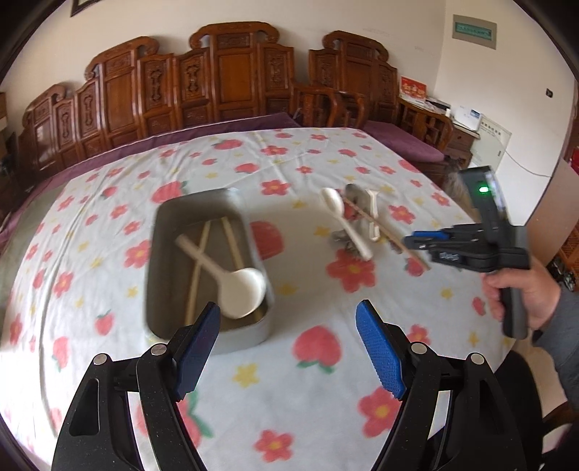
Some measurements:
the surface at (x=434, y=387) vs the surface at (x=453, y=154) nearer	surface at (x=434, y=387)
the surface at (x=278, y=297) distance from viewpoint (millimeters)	250
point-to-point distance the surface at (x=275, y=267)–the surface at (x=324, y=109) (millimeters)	853
